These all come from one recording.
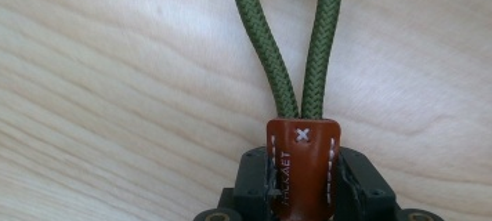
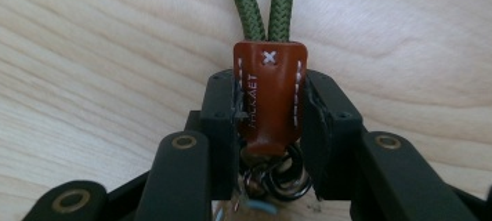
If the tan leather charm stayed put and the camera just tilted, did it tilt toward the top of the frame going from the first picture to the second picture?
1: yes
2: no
2

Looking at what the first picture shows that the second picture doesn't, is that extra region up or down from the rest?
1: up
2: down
1

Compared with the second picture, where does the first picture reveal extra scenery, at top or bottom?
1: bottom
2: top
2

